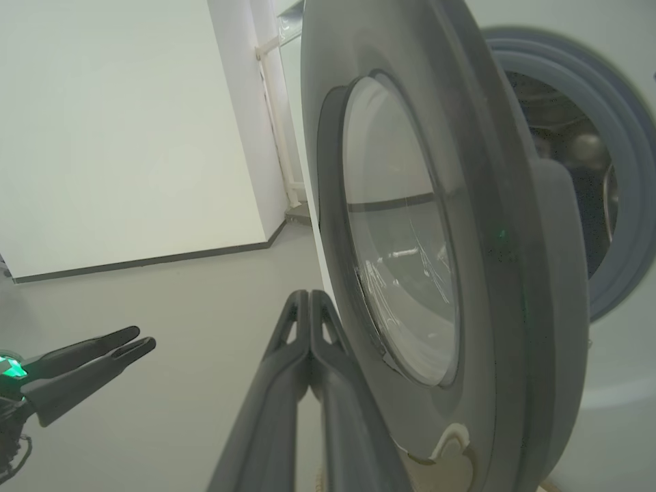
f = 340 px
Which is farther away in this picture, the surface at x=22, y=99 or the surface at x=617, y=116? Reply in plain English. The surface at x=22, y=99 is further.
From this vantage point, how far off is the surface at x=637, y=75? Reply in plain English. It's roughly 25.9cm from the lens.
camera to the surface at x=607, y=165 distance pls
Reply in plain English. It's about 28.6cm away.
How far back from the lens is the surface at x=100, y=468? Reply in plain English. It's 67.3cm away.
